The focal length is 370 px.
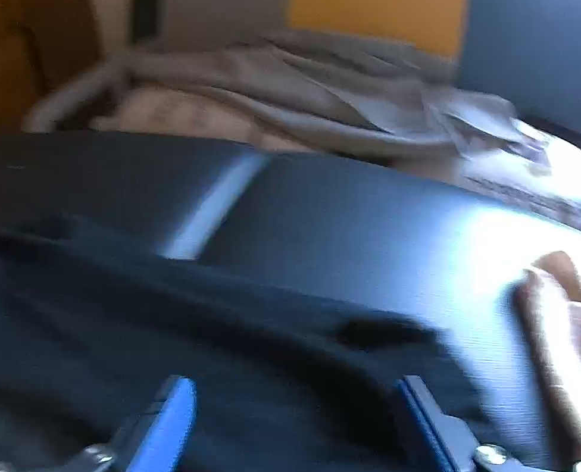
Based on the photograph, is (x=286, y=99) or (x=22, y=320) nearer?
(x=22, y=320)

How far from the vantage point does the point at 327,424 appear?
0.517 ft

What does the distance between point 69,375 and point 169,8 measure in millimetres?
960

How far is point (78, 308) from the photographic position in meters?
0.201

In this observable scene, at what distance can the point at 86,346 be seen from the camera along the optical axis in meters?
0.182

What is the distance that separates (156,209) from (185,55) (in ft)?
1.969

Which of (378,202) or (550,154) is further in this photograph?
(550,154)

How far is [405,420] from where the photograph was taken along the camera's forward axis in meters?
0.092

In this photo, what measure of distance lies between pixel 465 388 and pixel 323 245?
139mm

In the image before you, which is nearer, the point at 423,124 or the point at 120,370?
the point at 120,370

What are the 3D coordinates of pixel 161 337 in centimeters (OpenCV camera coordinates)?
(-7.2, 5.6, 18.9)

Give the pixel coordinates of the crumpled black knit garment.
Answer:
(186, 341)

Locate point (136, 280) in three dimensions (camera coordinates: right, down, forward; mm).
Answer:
(-94, 25, 208)

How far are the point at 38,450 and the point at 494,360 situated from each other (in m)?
0.270

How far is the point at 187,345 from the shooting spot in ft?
0.612

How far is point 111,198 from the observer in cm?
31.5

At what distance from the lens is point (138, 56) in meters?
0.776

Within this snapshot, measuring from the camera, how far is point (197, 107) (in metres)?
0.637
